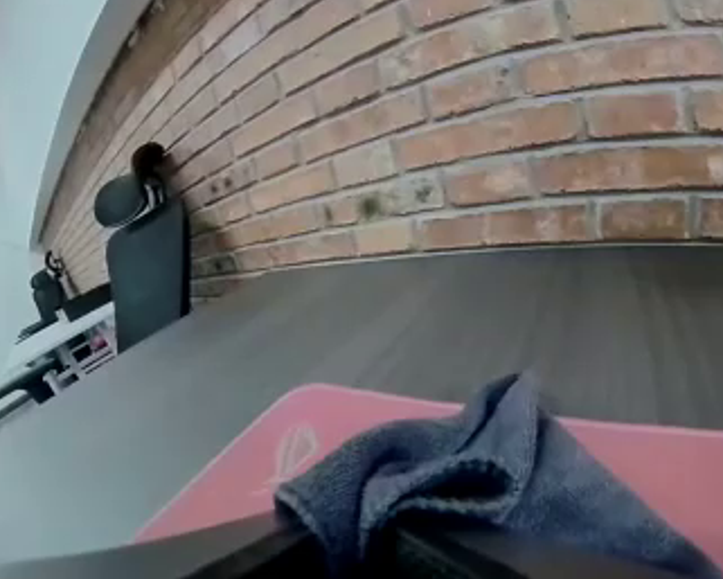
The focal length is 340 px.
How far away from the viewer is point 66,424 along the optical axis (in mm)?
298

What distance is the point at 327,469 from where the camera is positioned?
0.320 ft

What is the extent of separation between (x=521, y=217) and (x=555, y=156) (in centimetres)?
8.6

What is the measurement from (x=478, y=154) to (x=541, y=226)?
0.122 m

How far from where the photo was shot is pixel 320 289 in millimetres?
490

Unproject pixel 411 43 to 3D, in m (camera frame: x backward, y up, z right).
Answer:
(-0.403, 0.325, 0.065)

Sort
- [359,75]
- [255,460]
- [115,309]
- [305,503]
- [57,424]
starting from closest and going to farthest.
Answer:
1. [305,503]
2. [255,460]
3. [57,424]
4. [359,75]
5. [115,309]

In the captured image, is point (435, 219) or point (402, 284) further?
point (435, 219)

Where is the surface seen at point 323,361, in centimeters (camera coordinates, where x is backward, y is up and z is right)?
(-28.7, -6.2, -3.3)

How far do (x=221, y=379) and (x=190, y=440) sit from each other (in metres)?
0.087

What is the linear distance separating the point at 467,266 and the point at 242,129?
509 mm

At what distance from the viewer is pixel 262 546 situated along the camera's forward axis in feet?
0.209

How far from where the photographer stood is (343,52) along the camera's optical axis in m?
0.457

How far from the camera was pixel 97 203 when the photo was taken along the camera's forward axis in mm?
841

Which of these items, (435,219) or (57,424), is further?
(435,219)

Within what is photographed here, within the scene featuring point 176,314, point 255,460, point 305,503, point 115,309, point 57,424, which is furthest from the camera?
point 115,309

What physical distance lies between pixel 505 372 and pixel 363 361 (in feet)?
0.366

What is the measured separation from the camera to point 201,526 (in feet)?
0.470

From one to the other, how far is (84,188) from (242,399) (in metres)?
1.640

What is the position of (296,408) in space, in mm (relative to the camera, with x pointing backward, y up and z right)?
(-226, -84, -46)

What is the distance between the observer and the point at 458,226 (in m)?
0.470

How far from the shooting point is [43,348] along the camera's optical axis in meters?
0.874

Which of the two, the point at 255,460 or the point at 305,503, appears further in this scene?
the point at 255,460
